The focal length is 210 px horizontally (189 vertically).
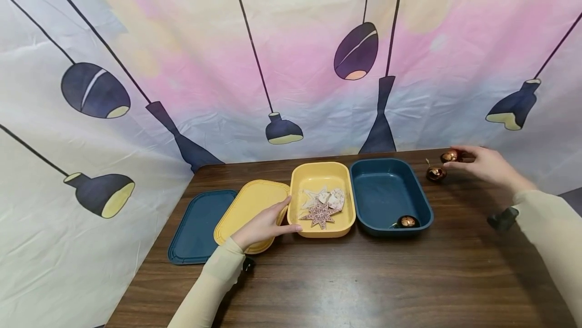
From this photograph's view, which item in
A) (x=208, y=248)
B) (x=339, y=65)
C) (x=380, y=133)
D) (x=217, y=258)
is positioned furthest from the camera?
(x=380, y=133)

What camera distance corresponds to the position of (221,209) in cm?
62.6

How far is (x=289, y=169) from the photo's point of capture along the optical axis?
2.460ft

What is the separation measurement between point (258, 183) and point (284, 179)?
0.084m

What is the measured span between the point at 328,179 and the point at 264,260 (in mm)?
300

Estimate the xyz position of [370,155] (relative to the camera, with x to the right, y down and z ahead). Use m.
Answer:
(0.250, -0.030, 0.735)

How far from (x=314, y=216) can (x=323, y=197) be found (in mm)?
69

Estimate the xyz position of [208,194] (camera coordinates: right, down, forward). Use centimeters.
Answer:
(-28.8, 10.9, 68.8)

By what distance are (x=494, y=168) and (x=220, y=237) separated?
0.647 meters

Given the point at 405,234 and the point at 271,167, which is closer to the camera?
the point at 405,234

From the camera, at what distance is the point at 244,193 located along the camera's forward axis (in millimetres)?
654

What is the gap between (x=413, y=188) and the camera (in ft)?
1.817

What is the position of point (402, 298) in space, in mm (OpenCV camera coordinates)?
(202, 291, 414)

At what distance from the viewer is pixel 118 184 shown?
51.1cm

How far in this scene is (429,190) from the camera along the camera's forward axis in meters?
0.597

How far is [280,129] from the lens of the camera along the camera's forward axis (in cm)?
64.2

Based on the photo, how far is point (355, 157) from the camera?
74.7 centimetres

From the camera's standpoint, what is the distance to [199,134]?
68.0 centimetres

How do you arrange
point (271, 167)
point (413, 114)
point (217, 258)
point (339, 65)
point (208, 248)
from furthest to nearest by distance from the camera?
point (271, 167) > point (413, 114) > point (208, 248) > point (339, 65) > point (217, 258)

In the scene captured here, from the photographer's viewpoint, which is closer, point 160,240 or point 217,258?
point 217,258

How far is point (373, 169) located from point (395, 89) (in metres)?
0.248

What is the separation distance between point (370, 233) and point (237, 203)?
0.378 m

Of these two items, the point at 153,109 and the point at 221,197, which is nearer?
the point at 153,109
